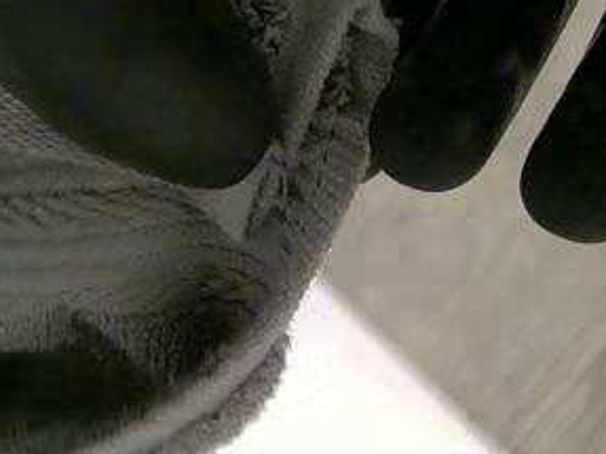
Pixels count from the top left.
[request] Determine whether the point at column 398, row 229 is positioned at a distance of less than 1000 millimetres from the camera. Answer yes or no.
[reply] yes
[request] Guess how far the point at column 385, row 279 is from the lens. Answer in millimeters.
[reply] 773
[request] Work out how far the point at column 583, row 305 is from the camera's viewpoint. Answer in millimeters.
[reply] 662
